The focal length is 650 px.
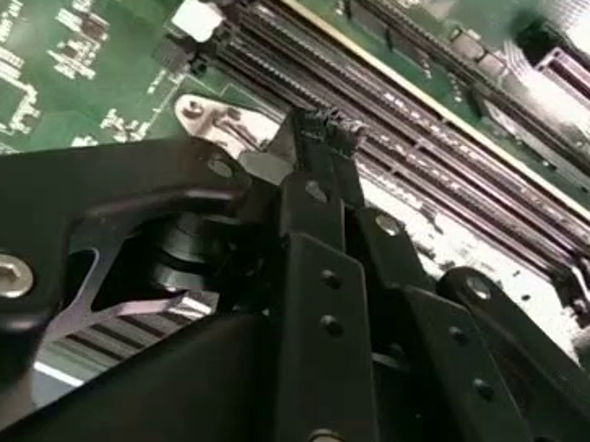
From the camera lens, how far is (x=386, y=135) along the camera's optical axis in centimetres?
17.5

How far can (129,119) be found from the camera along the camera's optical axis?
0.173 m

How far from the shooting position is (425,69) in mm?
144

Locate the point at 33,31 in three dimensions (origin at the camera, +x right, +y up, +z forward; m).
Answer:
(-0.066, 0.048, 0.157)

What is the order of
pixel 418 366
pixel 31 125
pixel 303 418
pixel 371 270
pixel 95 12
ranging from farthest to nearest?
1. pixel 31 125
2. pixel 95 12
3. pixel 371 270
4. pixel 418 366
5. pixel 303 418

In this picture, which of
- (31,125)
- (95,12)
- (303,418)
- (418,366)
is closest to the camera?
(303,418)

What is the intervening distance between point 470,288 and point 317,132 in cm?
5.1

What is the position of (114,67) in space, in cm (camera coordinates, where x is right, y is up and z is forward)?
(-4.7, 4.0, 16.4)

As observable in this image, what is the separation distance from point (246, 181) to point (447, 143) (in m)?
0.079

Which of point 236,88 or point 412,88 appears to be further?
point 236,88

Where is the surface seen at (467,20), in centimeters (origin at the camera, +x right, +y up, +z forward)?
(4.2, 4.9, 15.6)

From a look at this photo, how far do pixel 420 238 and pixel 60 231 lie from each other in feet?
0.436

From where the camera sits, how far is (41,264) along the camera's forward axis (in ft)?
0.251

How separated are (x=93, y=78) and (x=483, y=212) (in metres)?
0.117

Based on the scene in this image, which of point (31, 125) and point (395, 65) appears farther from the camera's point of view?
point (31, 125)

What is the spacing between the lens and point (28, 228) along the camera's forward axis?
80mm

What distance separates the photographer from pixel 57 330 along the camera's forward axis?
0.308 feet

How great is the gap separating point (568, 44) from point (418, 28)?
3.6 centimetres

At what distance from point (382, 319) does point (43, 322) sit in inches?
2.20

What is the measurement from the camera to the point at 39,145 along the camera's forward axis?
17.9 cm

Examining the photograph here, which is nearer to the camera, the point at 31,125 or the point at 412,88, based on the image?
the point at 412,88

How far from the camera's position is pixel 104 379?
0.238ft

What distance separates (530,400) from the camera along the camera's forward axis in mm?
106
